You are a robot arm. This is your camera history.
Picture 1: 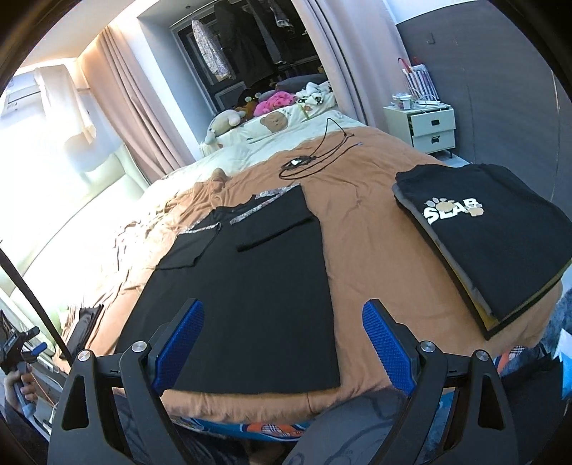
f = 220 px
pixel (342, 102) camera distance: 140 centimetres
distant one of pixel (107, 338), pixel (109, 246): Pixel (109, 246)
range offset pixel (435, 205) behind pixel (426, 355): 25 centimetres
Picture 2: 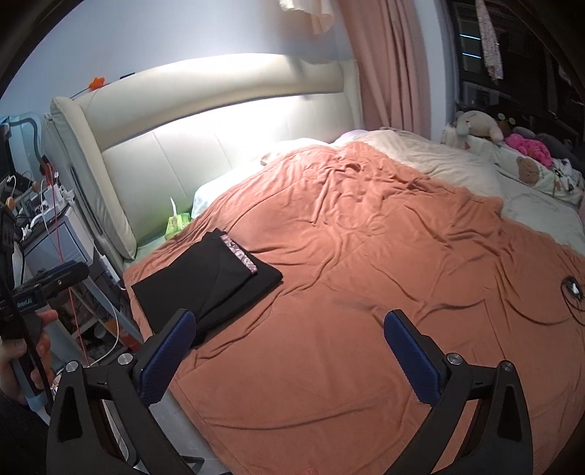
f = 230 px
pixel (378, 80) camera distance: 117 centimetres
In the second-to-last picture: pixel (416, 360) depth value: 6 centimetres
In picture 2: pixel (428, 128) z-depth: 117 centimetres
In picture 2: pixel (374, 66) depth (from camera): 111 centimetres
